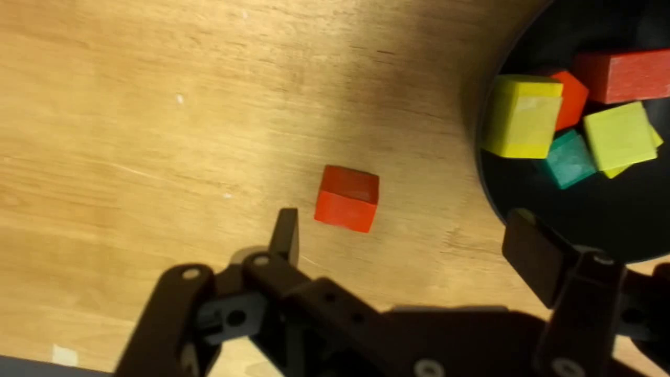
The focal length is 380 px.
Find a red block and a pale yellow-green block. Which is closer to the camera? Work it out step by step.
Red block: pixel (347, 199), depth ≈ 25.8 cm
Pale yellow-green block: pixel (617, 126), depth ≈ 22.2 cm
Comparison: 22.2 < 25.8
Closer to the camera: pale yellow-green block
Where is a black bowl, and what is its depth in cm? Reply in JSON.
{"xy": [608, 213], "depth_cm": 25.8}
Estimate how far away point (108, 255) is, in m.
0.32
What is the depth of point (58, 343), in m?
0.36
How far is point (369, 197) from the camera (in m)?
0.26
